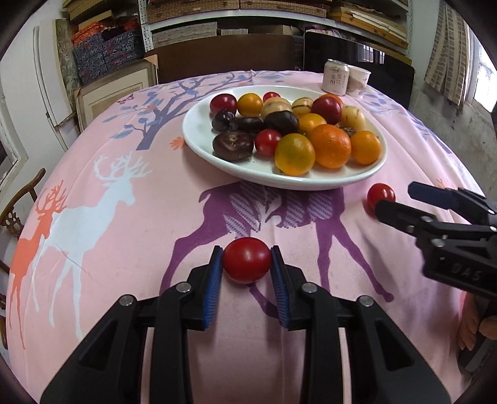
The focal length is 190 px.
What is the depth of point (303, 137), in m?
0.157
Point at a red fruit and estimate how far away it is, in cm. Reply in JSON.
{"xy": [326, 107], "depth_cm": 19.6}
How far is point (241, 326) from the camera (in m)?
0.104
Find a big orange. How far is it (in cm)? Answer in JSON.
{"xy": [330, 142], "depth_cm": 15.7}
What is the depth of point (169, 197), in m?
0.175
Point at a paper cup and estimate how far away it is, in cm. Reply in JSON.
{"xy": [357, 76], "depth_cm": 34.0}
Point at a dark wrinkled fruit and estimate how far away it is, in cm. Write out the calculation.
Location: (232, 145)
Edges: (212, 146), (253, 146)
Size in the image = 253 - 212 = 41 px
Physical size ≈ 4.0 cm
Depth = focal length * physical size / size in the image = 190 * 4.0 / 41 = 18.5 cm
